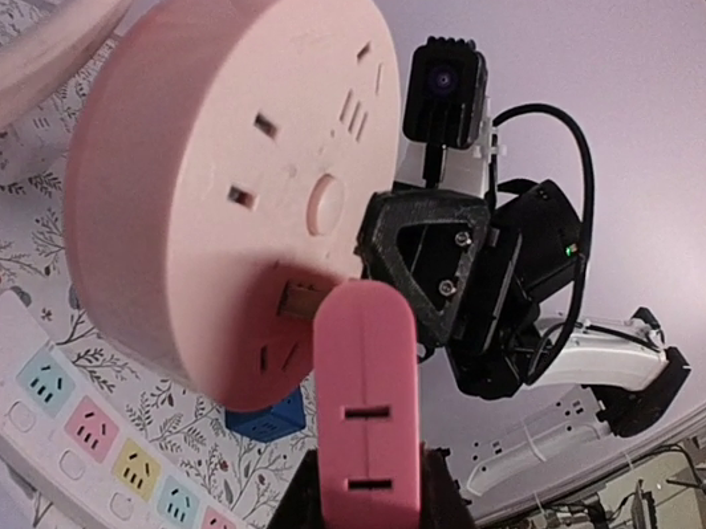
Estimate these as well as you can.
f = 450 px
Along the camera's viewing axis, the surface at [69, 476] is 211 mm out.
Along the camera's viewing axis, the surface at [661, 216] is 626 mm out.
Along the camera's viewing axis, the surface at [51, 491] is 205 mm out.
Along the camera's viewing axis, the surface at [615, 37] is 600 mm out.
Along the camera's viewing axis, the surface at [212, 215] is 71 mm out.
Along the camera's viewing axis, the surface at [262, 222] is 84 mm out.
